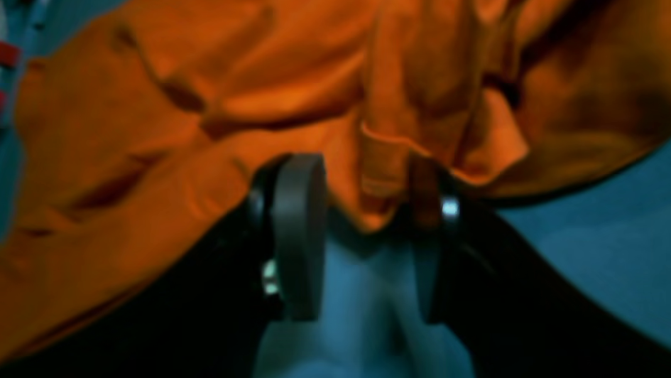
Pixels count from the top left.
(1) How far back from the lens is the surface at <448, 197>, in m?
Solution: Depth: 0.084 metres.
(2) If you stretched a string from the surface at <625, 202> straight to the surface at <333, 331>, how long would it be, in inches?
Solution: ~4.6 inches
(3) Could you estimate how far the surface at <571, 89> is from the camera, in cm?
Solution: Roughly 11.4 centimetres from the viewpoint.
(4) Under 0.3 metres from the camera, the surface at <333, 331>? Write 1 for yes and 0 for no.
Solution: 1
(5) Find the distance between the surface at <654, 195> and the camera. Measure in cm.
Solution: The camera is 10.8 centimetres from the surface at <654, 195>.
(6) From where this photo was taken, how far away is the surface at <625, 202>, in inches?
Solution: The camera is 4.4 inches from the surface at <625, 202>.
